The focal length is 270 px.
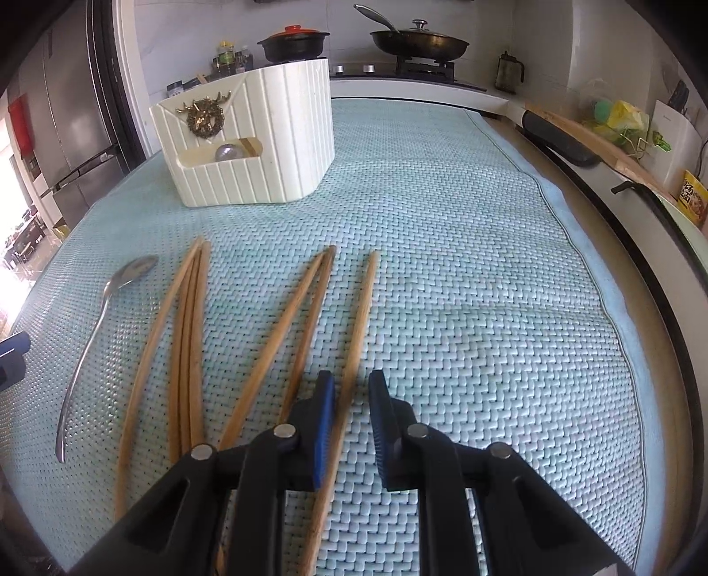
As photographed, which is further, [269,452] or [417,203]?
[417,203]

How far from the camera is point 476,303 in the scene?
6.14 inches

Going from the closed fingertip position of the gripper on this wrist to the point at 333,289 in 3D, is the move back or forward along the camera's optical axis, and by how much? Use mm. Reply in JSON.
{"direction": "forward", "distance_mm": 34}

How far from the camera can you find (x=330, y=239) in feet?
0.626

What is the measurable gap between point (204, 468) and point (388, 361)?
9.8 cm

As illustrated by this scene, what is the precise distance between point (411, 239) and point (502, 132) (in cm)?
45.7

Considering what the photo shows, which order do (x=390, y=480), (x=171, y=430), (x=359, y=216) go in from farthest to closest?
1. (x=359, y=216)
2. (x=171, y=430)
3. (x=390, y=480)

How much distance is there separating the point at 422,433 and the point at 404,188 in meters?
0.221

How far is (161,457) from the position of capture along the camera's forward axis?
0.100 metres

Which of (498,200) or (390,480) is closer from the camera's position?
(390,480)

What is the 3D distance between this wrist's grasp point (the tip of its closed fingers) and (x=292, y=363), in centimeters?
3.2

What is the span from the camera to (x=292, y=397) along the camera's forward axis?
0.123 metres

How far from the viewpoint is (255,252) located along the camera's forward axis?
0.186 m

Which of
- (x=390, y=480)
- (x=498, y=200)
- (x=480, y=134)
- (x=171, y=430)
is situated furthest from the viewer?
(x=480, y=134)

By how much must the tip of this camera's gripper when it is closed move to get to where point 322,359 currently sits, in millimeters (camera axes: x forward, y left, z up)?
(7, 15, 10)

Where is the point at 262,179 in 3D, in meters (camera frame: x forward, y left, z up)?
(0.207, 0.075, 0.110)

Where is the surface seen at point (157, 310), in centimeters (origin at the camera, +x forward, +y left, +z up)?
(15.8, 13.7, -0.2)

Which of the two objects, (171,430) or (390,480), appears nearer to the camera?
(390,480)

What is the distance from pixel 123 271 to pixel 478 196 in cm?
35.4

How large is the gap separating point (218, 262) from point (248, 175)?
8.4 centimetres

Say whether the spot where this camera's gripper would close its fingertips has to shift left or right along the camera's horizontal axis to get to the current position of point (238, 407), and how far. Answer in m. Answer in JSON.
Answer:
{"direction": "left", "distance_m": 0.055}

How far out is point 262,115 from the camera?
158mm

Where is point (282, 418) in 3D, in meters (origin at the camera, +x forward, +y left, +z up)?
(0.116, 0.031, -0.051)

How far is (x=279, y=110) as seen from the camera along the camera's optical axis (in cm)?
15.7

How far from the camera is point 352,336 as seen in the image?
0.141 metres

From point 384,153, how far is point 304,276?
0.729 ft

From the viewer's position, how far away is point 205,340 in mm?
145
